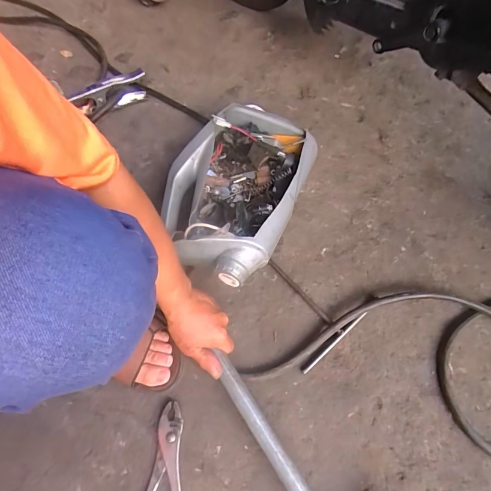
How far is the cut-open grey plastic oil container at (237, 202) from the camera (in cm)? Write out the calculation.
Endpoints: (259, 107), (186, 265)
Real size ≈ 31.0 cm
Size in pixels = √((259 − 186)² + (265 − 107)²) = 174 px
Focal length ≈ 350 px
Depth = focal length × real size ÷ size in pixels = 350 × 31.0 ÷ 174 = 62.4 cm
